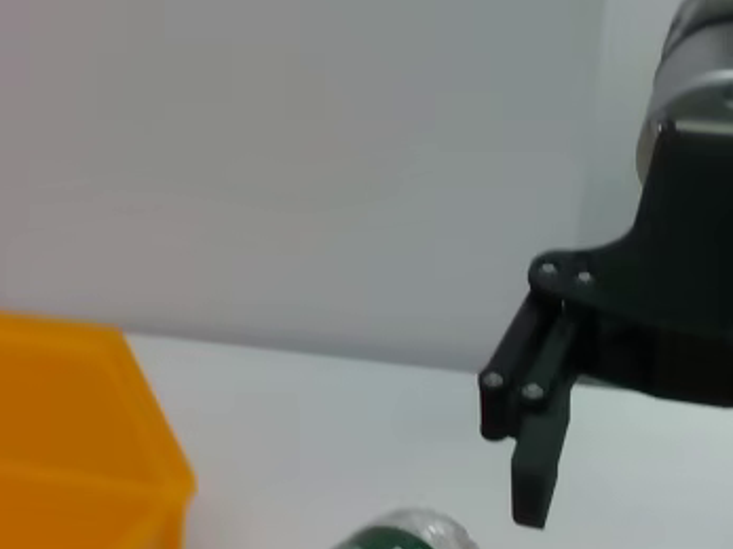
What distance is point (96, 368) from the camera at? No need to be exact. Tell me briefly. Its depth is about 50 cm.
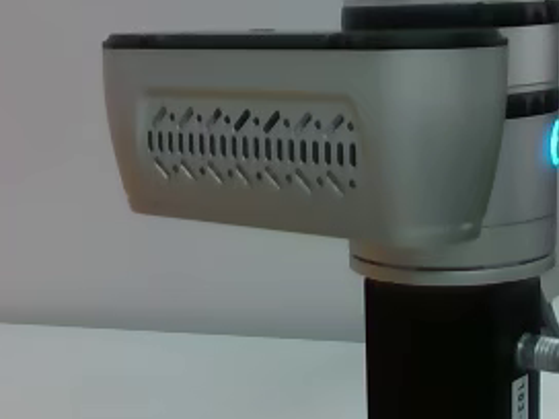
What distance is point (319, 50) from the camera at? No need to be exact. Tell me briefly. Its depth is about 29 cm.
